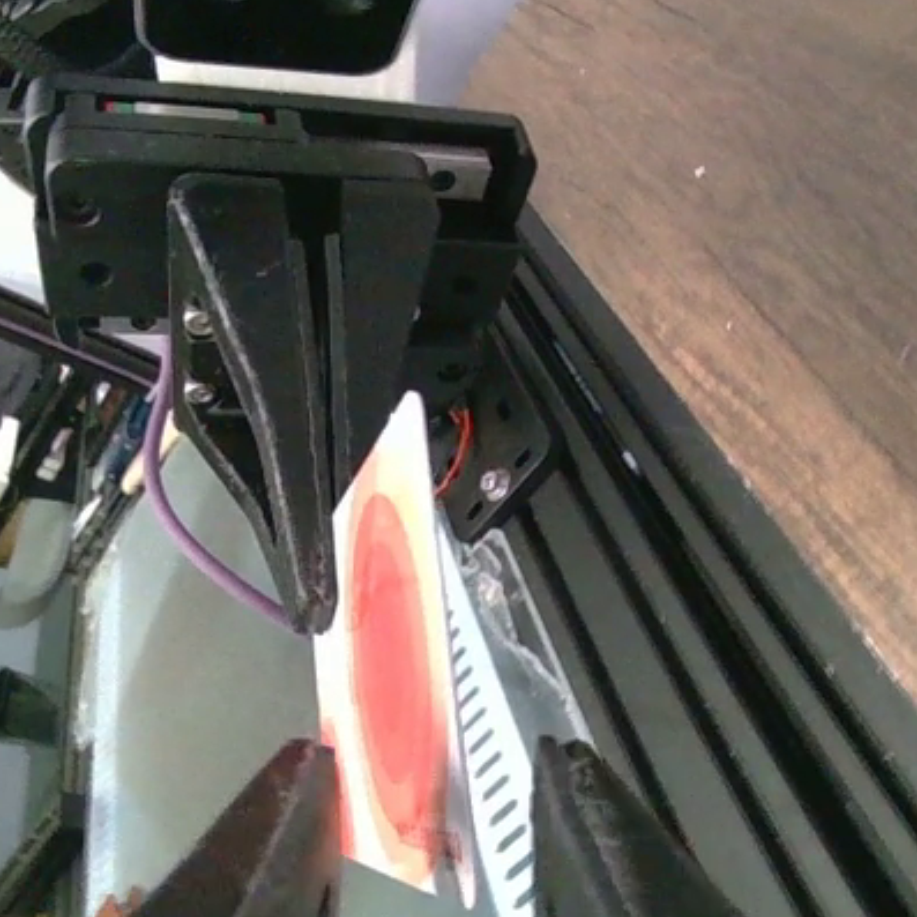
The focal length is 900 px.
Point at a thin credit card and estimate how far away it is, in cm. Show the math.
Position in the image: (384, 675)
Opposite edges: (360, 468), (409, 886)
Span in the image = √((409 - 360)² + (886 - 468)²) = 421 px
True span ≈ 5.4 cm
Distance = focal length · true span / span in the image = 900 · 5.4 / 421 = 11.5 cm
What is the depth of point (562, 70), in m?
0.53
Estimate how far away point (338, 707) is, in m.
0.15
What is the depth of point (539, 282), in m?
0.47
